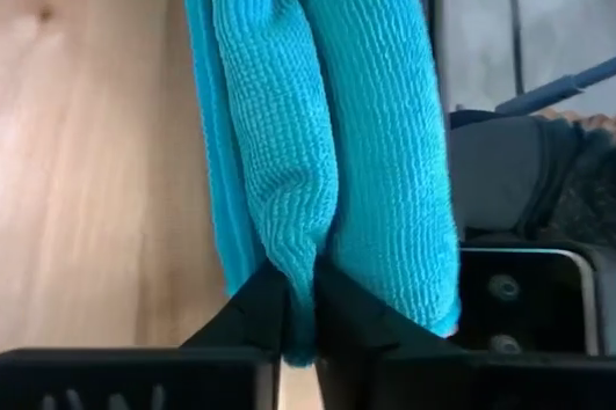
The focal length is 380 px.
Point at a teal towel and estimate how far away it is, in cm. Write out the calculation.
Pixel: (324, 127)
Edges: (211, 182), (444, 153)
Span in pixels = sqrt((444 - 211)^2 + (182 - 153)^2) = 235 px
Actual span ≈ 6.2 cm
Depth = focal length * actual span / span in pixels = 380 * 6.2 / 235 = 10.0 cm
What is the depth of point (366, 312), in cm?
6.7
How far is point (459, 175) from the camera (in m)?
0.604
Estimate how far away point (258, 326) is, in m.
0.063
